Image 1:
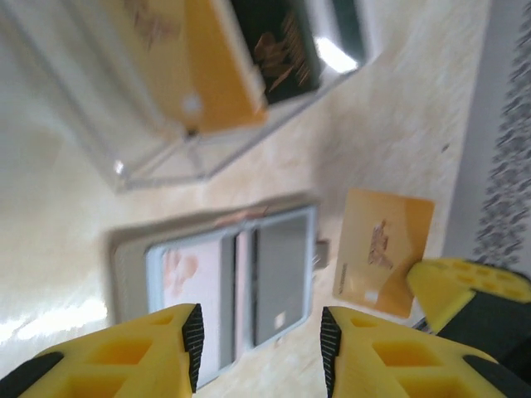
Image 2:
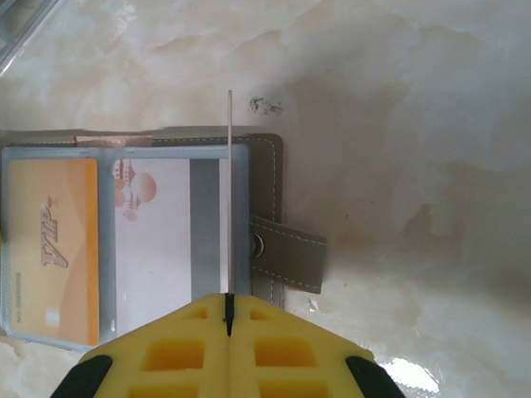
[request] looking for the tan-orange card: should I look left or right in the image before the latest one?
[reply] right
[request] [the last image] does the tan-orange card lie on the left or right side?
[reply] left
